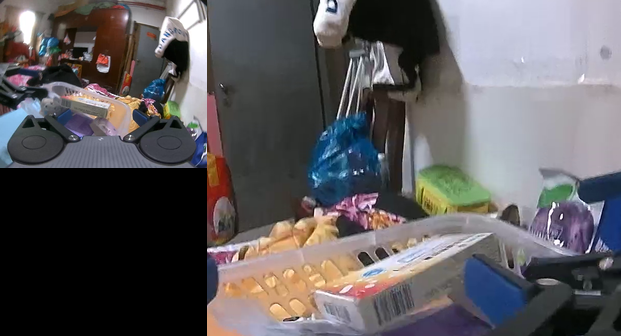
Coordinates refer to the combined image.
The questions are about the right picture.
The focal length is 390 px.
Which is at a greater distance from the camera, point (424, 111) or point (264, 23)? Point (264, 23), by depth.
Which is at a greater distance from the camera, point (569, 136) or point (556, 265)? Point (569, 136), by depth.
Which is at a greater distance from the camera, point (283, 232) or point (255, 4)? Point (255, 4), by depth.
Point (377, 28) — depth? It's about 122 centimetres away.
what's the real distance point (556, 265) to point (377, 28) The distance is about 117 centimetres.
